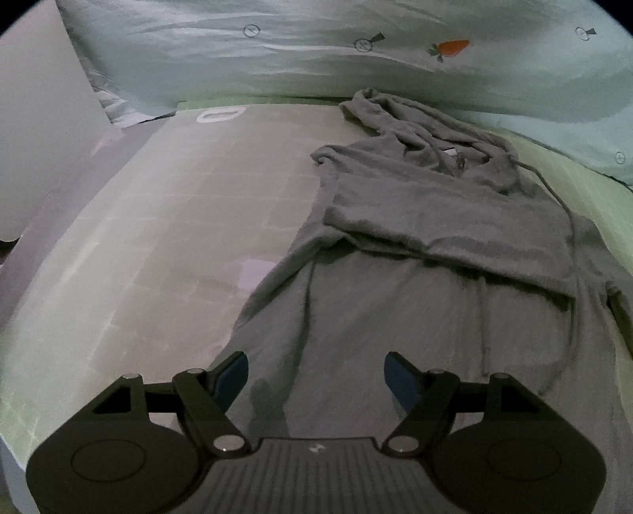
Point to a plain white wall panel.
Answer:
(35,131)

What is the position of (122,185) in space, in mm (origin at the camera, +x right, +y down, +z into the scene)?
(-304, -158, 374)

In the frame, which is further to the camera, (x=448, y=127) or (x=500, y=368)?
(x=448, y=127)

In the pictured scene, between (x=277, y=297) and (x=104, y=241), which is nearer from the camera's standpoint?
(x=277, y=297)

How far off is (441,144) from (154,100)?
1.998 ft

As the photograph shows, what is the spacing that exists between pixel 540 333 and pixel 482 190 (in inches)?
7.00

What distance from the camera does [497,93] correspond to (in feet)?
1.189

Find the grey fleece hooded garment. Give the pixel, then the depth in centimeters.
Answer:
(447,221), 25.7 centimeters

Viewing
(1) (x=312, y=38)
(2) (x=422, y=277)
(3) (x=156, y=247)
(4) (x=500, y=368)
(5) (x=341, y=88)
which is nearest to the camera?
(4) (x=500, y=368)

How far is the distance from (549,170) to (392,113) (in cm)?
29.3

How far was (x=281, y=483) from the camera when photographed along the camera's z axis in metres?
0.048

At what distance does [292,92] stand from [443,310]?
0.481 meters

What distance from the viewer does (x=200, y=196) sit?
0.327m

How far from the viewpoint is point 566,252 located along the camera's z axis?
21.6cm

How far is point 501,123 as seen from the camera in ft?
1.392

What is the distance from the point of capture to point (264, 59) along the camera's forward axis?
1.339ft

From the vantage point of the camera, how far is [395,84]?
0.408m

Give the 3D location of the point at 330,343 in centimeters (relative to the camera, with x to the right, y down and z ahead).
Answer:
(1.0, 4.1, 20.5)

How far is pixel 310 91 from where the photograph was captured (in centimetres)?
46.1
